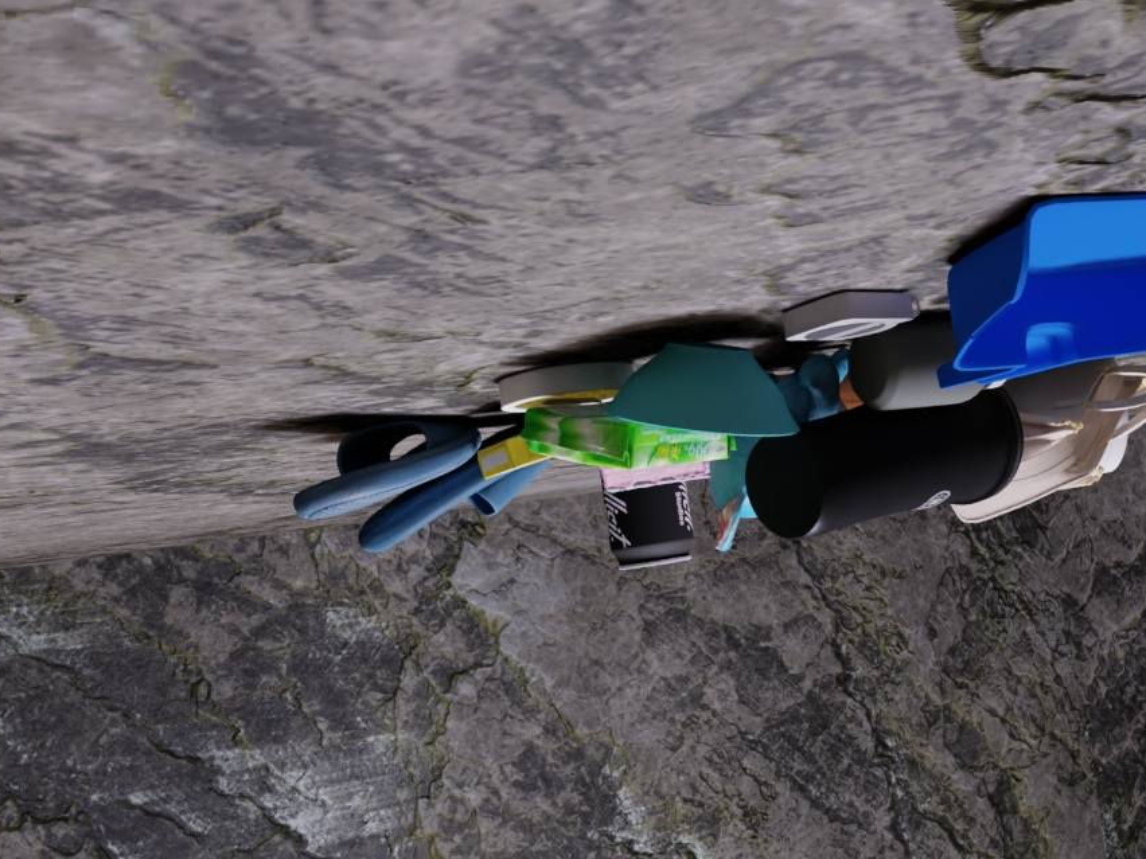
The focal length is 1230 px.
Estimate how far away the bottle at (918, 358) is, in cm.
84.4
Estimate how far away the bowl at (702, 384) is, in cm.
75.8
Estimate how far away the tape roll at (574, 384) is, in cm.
84.7
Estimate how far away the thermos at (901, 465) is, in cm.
87.4
